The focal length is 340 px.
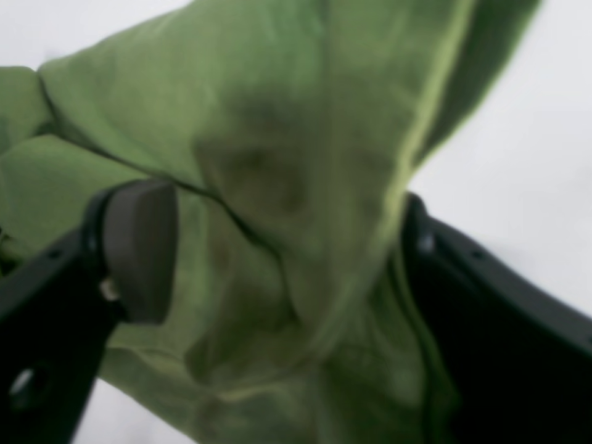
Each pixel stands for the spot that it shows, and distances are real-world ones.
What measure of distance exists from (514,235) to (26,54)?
306 mm

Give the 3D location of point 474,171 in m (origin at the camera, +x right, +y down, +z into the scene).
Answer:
(0.059, -0.017, 0.119)

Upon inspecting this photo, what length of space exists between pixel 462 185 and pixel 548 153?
2.5 centimetres

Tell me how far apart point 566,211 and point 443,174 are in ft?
0.120

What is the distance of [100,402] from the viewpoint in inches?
8.53

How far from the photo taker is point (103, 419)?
21.7 centimetres

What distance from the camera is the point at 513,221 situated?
4.56 inches

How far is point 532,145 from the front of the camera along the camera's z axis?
112 mm

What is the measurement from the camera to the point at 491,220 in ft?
0.388

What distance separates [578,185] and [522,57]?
4.2cm

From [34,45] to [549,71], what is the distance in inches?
11.38

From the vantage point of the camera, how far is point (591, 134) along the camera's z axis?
106 millimetres

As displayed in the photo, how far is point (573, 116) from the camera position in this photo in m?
0.108

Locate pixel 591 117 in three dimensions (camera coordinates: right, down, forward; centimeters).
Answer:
(8.6, -3.1, 10.6)

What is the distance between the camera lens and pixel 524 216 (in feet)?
0.377

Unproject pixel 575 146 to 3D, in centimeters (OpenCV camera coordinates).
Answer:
(8.3, -2.3, 10.8)

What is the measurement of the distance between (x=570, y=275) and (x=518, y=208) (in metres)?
0.025

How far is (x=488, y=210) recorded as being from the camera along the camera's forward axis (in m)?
0.119
